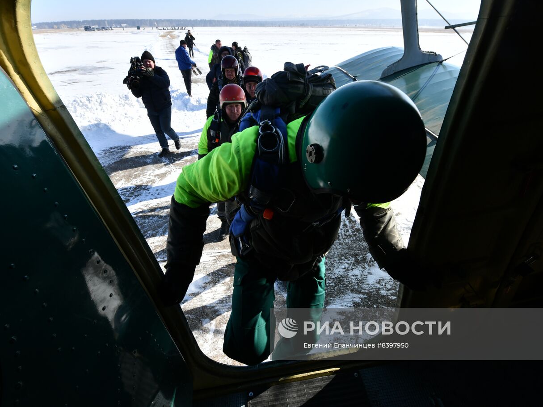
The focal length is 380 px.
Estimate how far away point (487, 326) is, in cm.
114.0
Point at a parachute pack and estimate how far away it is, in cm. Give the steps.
Position in the image: (296, 89)
Endpoints: (255, 93), (334, 84)
Size in pixels = sqrt((334 - 255)**2 + (93 - 84)**2) = 80 px
Real size ~ 25.0 cm
Distance = focal length * real size / size in pixels = 380 * 25.0 / 80 = 118.8 cm
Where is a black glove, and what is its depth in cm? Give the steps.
Position in the image: (175, 283)
Endpoints: (165, 304), (183, 264)
Size in pixels = sqrt((183 - 165)**2 + (304 - 264)**2) = 44 px
Real size ~ 11.6 cm
Distance = focal length * real size / size in pixels = 380 * 11.6 / 44 = 100.2 cm
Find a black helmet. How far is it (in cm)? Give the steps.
Position in the image: (364, 143)
Endpoints: (305, 176), (418, 112)
Size in pixels = sqrt((418 - 305)**2 + (176 - 112)**2) = 130 px
Real size ~ 28.9 cm
Distance = focal length * real size / size in pixels = 380 * 28.9 / 130 = 84.5 cm
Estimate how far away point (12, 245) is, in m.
0.61
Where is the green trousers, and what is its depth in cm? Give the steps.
Position in the image: (260, 312)
Endpoints: (226, 354), (322, 258)
Size in pixels = sqrt((322 - 226)**2 + (354 - 258)**2) = 136 px
Real size ~ 40.5 cm
Distance = focal length * real size / size in pixels = 380 * 40.5 / 136 = 113.2 cm
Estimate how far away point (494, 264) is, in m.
1.03
